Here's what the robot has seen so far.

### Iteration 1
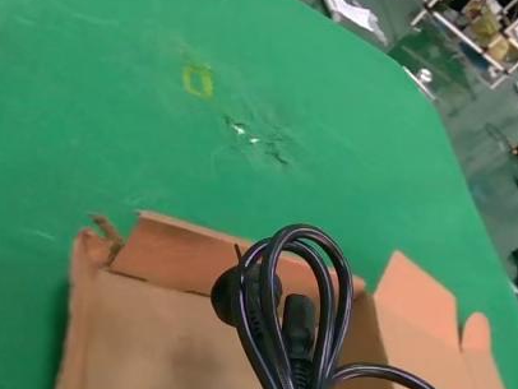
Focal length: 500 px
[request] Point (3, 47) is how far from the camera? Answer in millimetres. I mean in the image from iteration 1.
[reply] 366
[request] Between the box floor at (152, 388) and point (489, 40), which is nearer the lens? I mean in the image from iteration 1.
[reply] box floor at (152, 388)

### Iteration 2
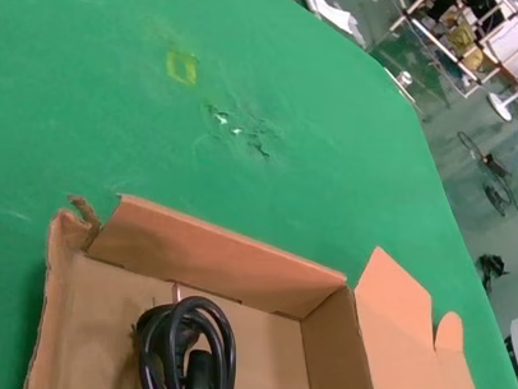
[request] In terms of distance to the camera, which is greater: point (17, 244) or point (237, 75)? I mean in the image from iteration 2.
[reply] point (237, 75)
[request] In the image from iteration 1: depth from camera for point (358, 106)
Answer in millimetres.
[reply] 656
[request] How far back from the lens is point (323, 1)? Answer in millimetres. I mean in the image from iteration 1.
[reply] 3166
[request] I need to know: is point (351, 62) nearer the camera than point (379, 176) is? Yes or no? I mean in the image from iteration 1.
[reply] No.
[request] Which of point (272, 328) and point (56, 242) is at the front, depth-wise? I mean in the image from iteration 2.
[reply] point (56, 242)
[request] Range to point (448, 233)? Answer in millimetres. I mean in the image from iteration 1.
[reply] 596
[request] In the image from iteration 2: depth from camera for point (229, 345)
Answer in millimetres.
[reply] 274
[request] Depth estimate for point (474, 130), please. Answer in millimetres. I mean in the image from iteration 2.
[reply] 3975
